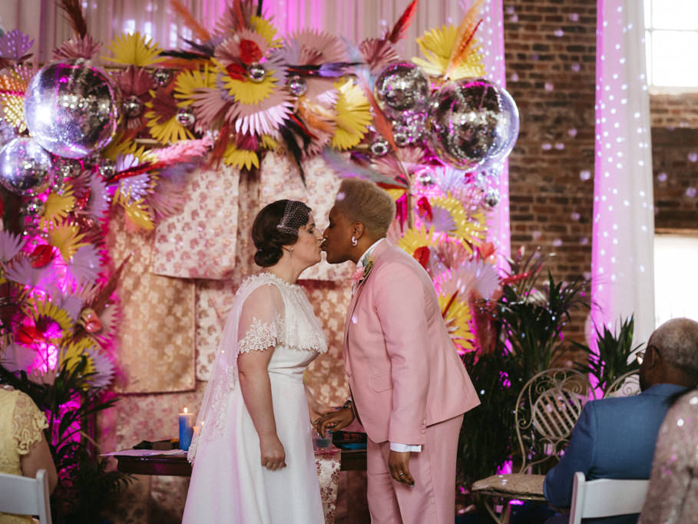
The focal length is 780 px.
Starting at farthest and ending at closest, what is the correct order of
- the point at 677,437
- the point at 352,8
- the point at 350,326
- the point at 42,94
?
the point at 352,8, the point at 42,94, the point at 350,326, the point at 677,437

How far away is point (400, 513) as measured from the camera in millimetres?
2563

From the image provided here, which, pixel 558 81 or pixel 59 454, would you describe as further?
pixel 558 81

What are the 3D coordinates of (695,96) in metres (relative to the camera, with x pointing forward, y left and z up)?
(6.56, -2.88, 1.37)

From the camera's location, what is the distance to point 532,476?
3.81 meters

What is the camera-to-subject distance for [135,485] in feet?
13.6

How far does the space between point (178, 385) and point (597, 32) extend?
13.4ft

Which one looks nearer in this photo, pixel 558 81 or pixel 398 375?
pixel 398 375

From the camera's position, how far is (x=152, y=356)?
160 inches

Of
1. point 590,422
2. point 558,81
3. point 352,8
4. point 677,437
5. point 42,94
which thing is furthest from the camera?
point 558,81

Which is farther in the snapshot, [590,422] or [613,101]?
[613,101]

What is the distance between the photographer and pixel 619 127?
5332mm

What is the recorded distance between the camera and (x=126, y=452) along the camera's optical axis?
10.7ft

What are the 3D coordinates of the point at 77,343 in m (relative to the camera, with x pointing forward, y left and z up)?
(3.94, 1.37, -0.41)

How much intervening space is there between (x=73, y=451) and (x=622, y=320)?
355 cm

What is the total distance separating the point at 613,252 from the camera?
210 inches

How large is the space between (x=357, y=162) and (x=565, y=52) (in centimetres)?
284

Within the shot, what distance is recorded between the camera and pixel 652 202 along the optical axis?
5264 mm

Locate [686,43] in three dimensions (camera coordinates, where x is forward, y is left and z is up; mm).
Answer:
(6872, -2941, 1902)

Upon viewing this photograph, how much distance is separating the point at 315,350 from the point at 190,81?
2036 millimetres

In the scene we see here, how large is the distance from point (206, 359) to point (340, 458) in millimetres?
1236

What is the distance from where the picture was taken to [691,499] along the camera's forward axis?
1478mm

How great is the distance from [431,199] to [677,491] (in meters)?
2.85
